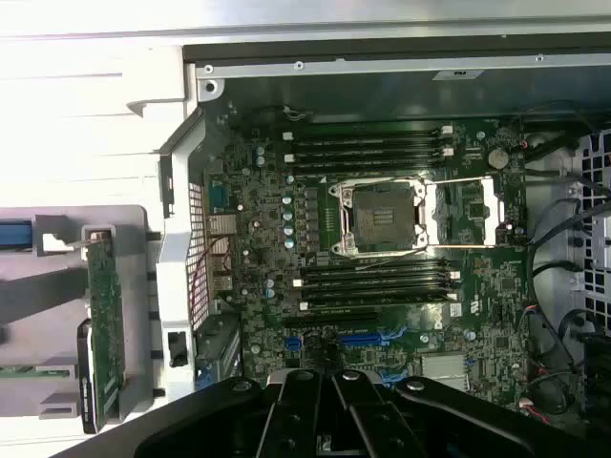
the spot at pixel (67, 143) distance from lens: 36.7 centimeters
the spot at pixel (65, 56) or the spot at pixel (318, 95) in front: The spot at pixel (318, 95)
depth excess of the spot at pixel (318, 241) over the spot at pixel (169, 414): 27.2 centimeters
the spot at pixel (470, 86) depth: 26.8 centimeters
the spot at pixel (40, 212) distance from lens: 36.5 centimeters
